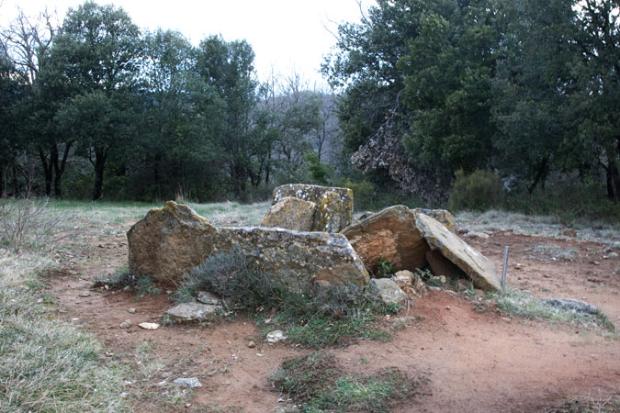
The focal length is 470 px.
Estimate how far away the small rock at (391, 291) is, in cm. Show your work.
Edge pixels: (374, 278), (400, 304)
Real span ≈ 37.2 cm
Span in pixels = √((400 − 374)² + (304 − 278)²) = 37 px
Distance from the camera = focal length × real span / span in pixels = 470 × 37.2 / 37 = 472.5 cm
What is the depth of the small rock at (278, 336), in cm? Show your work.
Edge pixels: (265, 339), (285, 334)
Real span ≈ 19.1 cm
Span in pixels = √((285 − 265)² + (339 − 334)²) = 21 px
Distance from the camera = focal length × real span / span in pixels = 470 × 19.1 / 21 = 427.5 cm
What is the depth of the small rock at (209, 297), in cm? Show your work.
Edge pixels: (196, 295), (220, 301)
Real span ≈ 26.0 cm
Span in pixels = √((220 − 196)² + (301 − 295)²) = 25 px
Distance from the camera = focal length × real span / span in pixels = 470 × 26.0 / 25 = 488.8 cm
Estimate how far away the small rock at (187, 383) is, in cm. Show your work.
Edge pixels: (173, 383), (201, 383)
Real span ≈ 20.1 cm
Span in pixels = 201 − 173 = 28 px
Distance from the camera = focal length × real span / span in pixels = 470 × 20.1 / 28 = 337.4 cm
